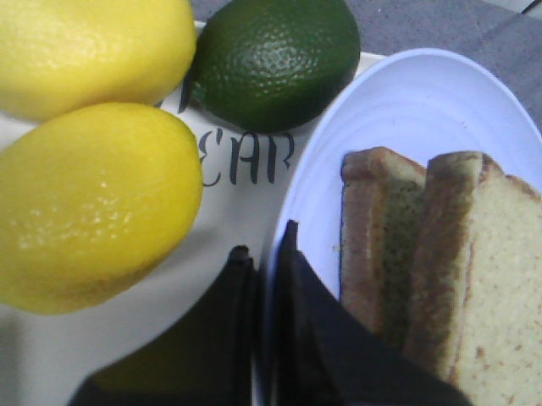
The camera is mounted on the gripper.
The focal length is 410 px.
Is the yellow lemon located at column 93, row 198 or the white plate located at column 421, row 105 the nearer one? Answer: the yellow lemon
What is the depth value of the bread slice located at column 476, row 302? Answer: 13.8 centimeters
